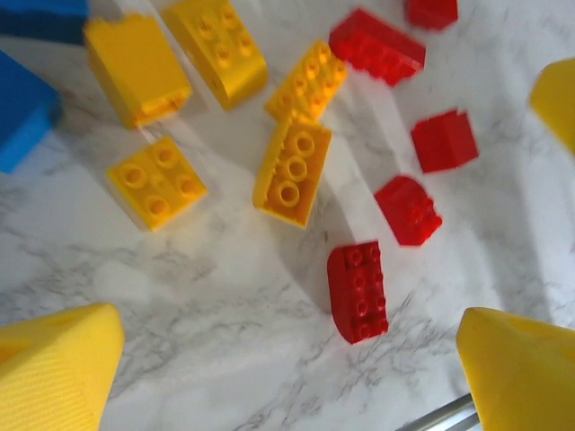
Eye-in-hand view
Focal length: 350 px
- Would a stick that only spans the distance from the camera to the yellow lego @ (135,65) be long enough to touch the low red lego @ (406,206) from the camera?
- no
- After applying np.flipud to the image, which would appear higher, the low red lego @ (406,206) or the yellow lego @ (135,65)?
- the low red lego
- Someone behind the camera is looking at the low red lego @ (406,206). Which way should they turn their head to see the yellow lego @ (135,65), left or right?
- left
- If a torch held at the camera lights two identical objects, which ends up lit more weakly, the yellow lego @ (135,65) or the low red lego @ (406,206)?
- the low red lego
- If this photo were mirrored by mistake, on which side of the yellow lego @ (135,65) would the low red lego @ (406,206) appear, left or right?
- left
